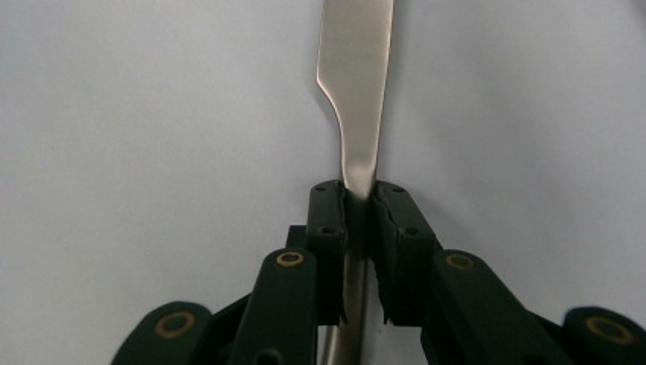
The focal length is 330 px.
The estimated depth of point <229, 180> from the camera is 118 mm.
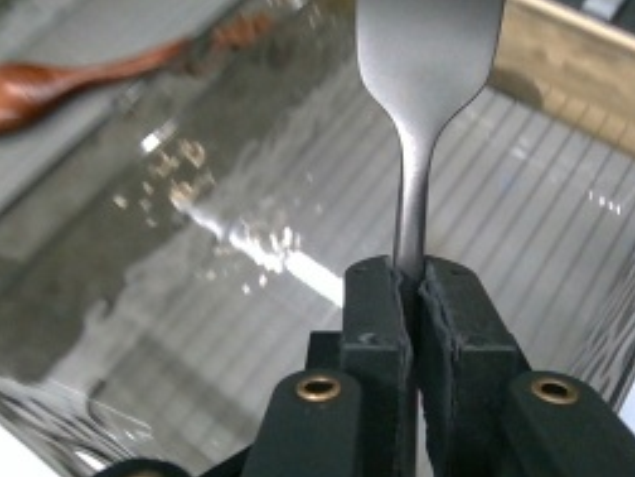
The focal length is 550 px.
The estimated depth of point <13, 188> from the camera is 271 mm.
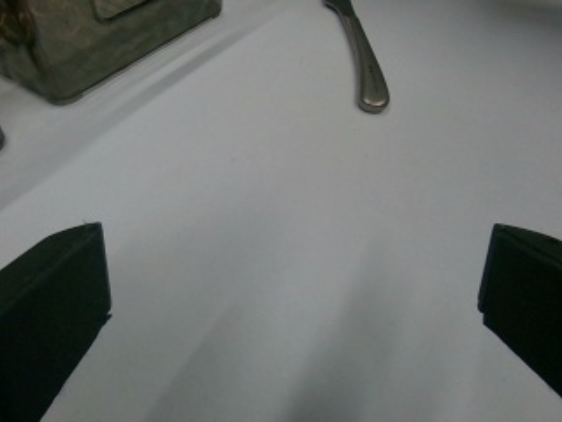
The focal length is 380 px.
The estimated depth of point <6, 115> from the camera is 184 mm.
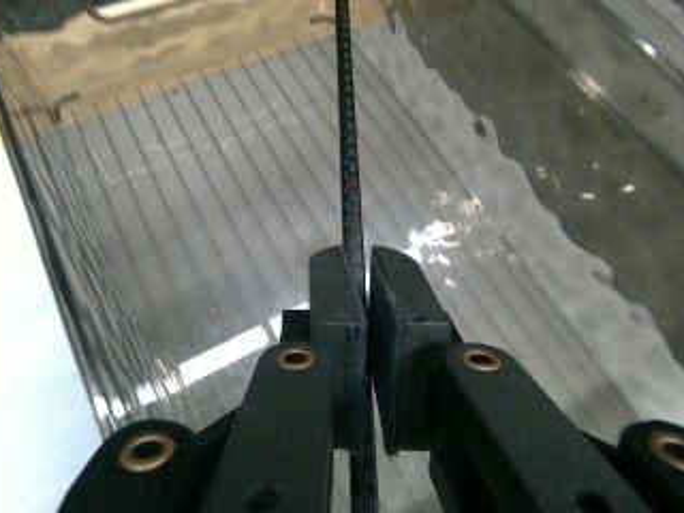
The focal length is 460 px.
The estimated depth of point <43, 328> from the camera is 164 mm.
